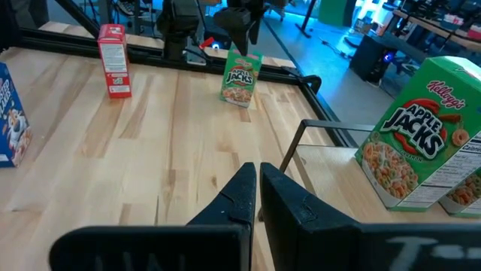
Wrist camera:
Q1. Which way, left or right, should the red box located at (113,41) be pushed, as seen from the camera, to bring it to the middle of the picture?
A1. Right

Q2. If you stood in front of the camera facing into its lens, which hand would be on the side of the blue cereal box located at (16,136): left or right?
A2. Right

